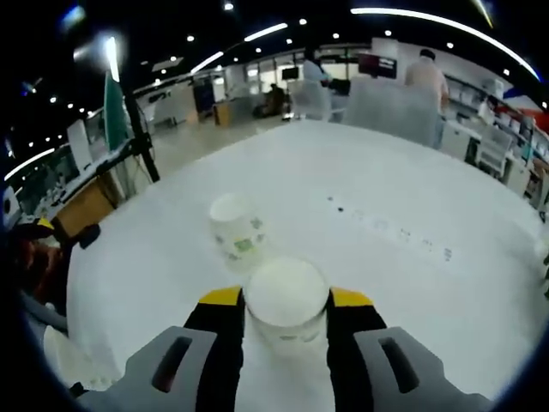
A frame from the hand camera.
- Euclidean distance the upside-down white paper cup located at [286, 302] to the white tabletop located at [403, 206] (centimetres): 29
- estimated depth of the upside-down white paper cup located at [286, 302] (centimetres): 9
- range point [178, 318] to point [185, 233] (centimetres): 15
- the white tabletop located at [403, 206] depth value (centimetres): 28
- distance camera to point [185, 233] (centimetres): 28
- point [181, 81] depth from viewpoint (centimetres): 390
